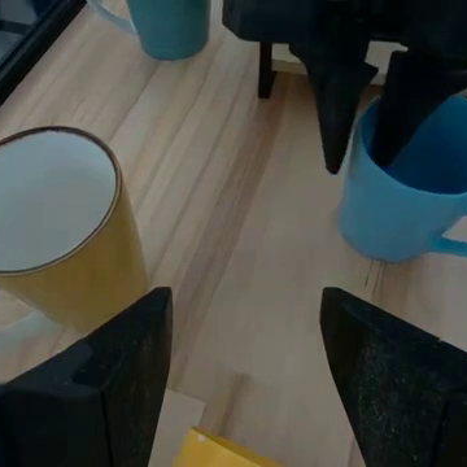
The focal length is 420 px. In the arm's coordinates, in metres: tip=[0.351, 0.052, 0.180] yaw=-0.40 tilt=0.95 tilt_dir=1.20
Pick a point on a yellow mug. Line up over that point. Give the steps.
Yellow mug: pixel (44, 234)
Where the gripper would land: (245, 436)
Offset right in the image ≈ -0.098 m
Offset up in the image ≈ 0.073 m
Image right, in the arm's axes = (cos(yaw), sin(yaw)) = (cos(-0.40), sin(-0.40)) = (0.921, -0.389)
Image up, in the arm's axes = (-sin(yaw), cos(yaw)) = (0.389, 0.921)
Move = offset right × image right + offset up × image up = -0.098 × (0.921, -0.389) + 0.073 × (0.389, 0.921) = (-0.062, 0.105) m
Target = tip + move = (0.351, 0.052) + (-0.062, 0.105) = (0.289, 0.157) m
Length of the move = √((-0.062)² + 0.105²) = 0.122 m
Lined up already (within 0.02 m)? 0.122 ≥ 0.02, so no
